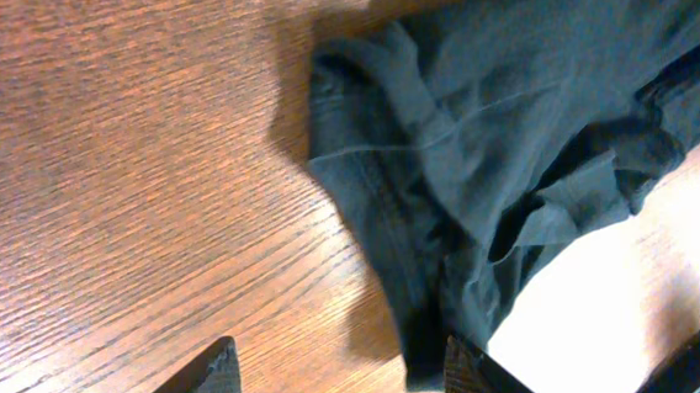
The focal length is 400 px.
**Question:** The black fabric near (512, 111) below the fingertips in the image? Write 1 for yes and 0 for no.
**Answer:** 0

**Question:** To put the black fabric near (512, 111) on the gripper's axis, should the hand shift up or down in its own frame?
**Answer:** up

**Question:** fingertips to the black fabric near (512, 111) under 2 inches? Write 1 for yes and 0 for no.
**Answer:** 0

